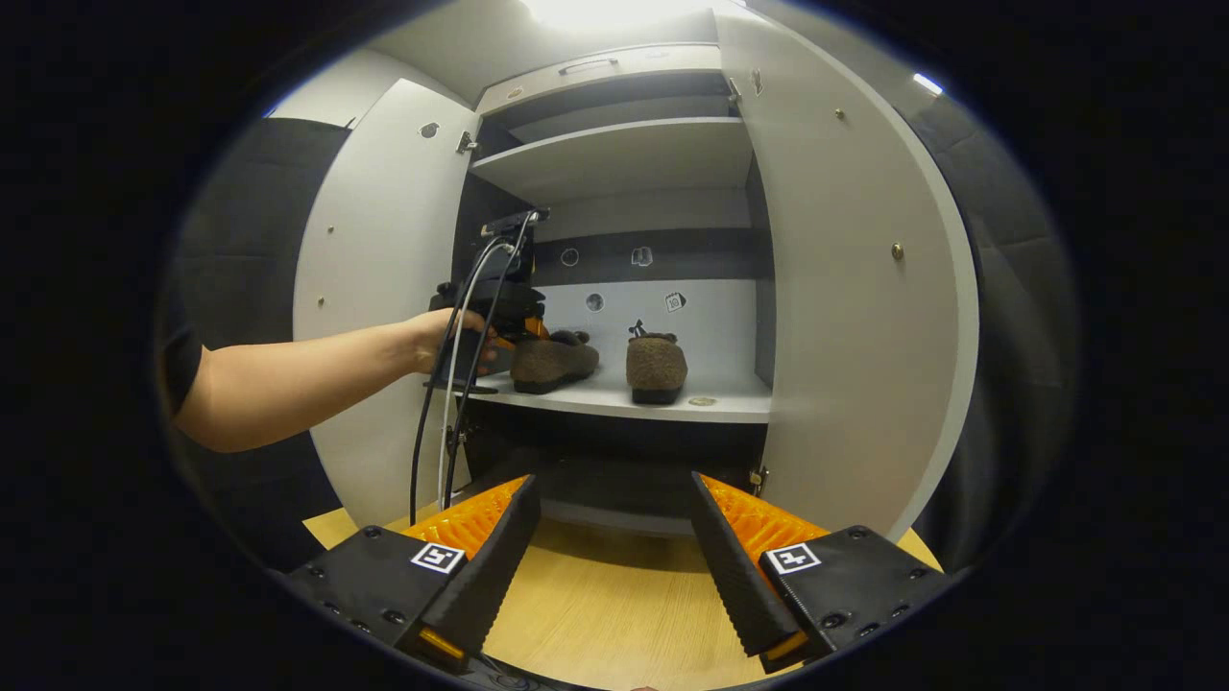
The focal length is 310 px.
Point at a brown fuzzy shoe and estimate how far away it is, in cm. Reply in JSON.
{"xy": [655, 353], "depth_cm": 35.8}
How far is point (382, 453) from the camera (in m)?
0.29
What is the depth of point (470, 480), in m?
0.43
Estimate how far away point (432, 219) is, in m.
0.36
